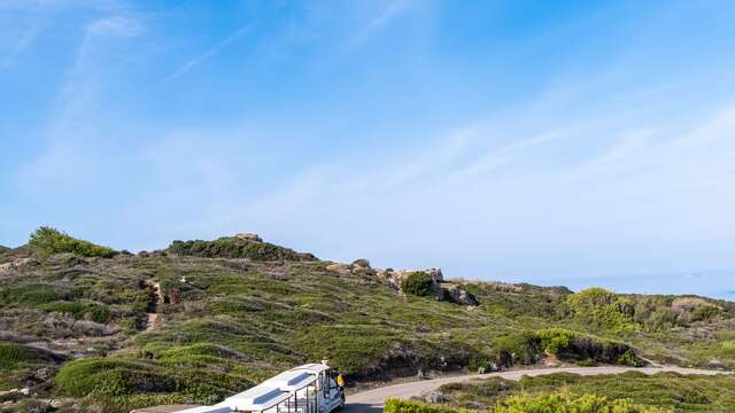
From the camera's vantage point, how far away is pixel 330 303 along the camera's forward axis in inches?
1954

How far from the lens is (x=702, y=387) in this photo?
29188 millimetres

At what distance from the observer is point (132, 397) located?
19844 millimetres

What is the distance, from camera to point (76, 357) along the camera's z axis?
2786 centimetres

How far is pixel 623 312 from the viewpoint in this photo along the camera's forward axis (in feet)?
249

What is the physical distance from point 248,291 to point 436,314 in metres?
16.8

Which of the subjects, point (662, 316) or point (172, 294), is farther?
point (662, 316)

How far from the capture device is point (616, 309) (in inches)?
2948

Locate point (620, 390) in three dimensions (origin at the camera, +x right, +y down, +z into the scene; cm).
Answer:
(1099, 800, 2570)

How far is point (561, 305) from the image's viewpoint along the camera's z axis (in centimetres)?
7938

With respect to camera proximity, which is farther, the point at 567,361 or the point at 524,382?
the point at 567,361

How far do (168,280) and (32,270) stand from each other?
1796 cm

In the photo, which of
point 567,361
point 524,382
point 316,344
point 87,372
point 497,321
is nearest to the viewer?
point 87,372

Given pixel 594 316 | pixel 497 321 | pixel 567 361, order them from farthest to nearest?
pixel 594 316 → pixel 497 321 → pixel 567 361

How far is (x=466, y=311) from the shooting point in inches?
2480

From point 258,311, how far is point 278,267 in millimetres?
31929

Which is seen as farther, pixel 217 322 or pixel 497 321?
pixel 497 321

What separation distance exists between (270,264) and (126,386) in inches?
2220

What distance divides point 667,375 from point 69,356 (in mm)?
31930

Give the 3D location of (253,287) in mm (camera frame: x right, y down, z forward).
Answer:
(-10157, 7196, 52625)

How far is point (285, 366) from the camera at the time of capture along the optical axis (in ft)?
98.4

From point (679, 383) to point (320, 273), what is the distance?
47.8 m

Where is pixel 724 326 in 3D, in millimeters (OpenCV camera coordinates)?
(42122, 14176, 69938)
